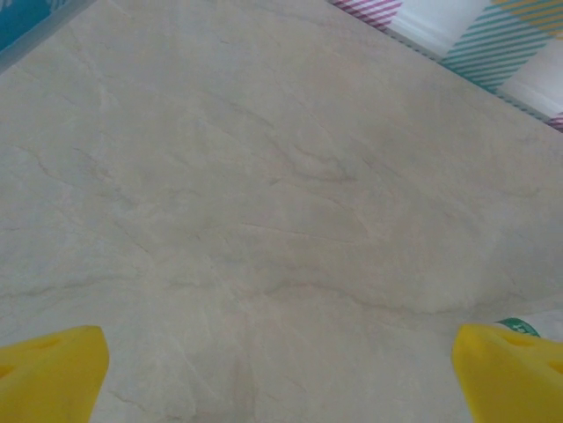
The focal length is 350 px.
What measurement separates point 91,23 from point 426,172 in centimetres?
37.9

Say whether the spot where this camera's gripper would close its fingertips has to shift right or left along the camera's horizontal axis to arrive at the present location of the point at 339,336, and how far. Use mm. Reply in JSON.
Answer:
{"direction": "right", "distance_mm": 51}

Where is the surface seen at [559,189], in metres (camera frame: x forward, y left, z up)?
(0.415, -0.343, 0.028)

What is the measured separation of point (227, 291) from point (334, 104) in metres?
0.235

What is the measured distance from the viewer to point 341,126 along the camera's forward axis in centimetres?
37.0

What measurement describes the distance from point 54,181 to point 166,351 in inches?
6.33

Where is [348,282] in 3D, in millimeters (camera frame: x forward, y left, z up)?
(300, -63, -61)

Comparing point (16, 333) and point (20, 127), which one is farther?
point (20, 127)

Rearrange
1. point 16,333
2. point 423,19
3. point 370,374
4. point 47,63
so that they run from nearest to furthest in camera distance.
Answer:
point 16,333 → point 370,374 → point 47,63 → point 423,19

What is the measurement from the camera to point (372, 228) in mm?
328

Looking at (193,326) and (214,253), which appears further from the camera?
(214,253)

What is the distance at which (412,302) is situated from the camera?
307 mm

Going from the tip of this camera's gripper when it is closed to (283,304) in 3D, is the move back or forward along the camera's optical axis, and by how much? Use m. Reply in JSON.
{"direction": "forward", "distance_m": 0.186}

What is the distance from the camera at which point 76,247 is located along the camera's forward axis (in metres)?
0.258

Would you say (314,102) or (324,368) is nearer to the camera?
(324,368)

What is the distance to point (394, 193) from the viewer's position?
35.1 centimetres

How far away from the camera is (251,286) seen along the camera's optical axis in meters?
0.278

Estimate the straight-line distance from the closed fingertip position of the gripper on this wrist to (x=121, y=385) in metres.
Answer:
0.191

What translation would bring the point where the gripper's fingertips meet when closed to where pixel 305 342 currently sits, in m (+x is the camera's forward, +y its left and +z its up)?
(0.178, -0.022, -0.067)

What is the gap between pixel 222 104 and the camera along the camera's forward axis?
1.126ft

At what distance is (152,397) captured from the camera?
0.232m

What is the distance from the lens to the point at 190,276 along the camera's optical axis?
270 mm

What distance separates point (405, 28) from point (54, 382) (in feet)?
1.728

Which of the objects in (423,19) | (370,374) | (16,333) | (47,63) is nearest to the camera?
(16,333)

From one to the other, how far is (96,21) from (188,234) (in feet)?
0.810

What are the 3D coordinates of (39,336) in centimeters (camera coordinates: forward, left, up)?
(23.1, 16.0, -8.3)

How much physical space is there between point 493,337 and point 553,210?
1.381 feet
